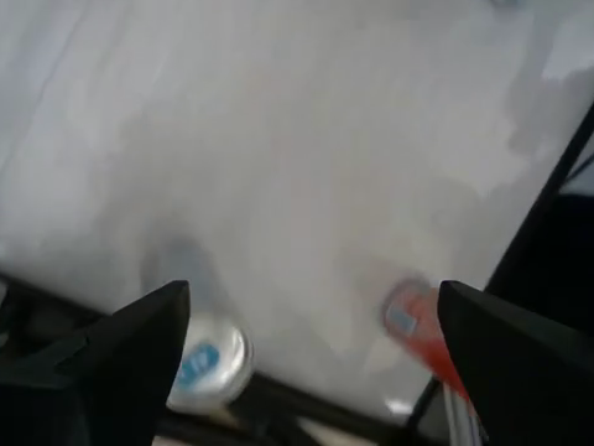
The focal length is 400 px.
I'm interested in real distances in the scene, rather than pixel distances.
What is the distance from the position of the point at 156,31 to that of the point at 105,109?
6.4 centimetres

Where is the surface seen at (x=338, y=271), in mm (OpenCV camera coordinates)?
(37, 44, 365)

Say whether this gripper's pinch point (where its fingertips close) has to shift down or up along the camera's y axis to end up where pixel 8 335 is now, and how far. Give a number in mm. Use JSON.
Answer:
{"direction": "down", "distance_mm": 52}

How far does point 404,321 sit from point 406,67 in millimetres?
222

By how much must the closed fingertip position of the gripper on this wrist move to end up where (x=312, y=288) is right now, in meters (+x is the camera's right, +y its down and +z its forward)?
(0.009, 0.038, 0.249)

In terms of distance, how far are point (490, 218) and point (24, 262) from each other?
0.418 m

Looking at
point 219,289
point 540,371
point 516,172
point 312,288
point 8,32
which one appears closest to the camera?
point 540,371

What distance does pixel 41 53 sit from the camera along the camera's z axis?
248mm

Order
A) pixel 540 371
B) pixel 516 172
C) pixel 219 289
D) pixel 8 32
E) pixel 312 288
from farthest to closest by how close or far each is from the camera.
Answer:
pixel 516 172, pixel 312 288, pixel 219 289, pixel 8 32, pixel 540 371

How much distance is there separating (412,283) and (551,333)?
334mm

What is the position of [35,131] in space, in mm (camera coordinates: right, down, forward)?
(-174, -60, 255)

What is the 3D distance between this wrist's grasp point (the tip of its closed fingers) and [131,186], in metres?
0.220

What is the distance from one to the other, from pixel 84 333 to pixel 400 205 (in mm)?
334

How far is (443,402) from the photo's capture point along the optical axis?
16.75 inches

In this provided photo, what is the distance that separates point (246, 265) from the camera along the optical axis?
1.085ft

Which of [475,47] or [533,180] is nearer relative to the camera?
[475,47]

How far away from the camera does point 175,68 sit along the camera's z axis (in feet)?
0.918

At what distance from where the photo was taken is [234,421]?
0.325 metres

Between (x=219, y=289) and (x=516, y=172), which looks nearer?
(x=219, y=289)

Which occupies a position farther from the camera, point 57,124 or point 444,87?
point 444,87

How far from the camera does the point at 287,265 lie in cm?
34.5

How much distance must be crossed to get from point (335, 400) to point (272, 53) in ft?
1.054

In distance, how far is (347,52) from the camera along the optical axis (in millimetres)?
325

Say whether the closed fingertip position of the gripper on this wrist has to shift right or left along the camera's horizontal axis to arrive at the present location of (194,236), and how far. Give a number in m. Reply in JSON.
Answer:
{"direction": "left", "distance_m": 0.084}

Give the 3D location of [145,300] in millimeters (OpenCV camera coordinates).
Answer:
(-35, 18, 90)

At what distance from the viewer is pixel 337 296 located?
37.0 cm

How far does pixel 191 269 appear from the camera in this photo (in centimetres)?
31.3
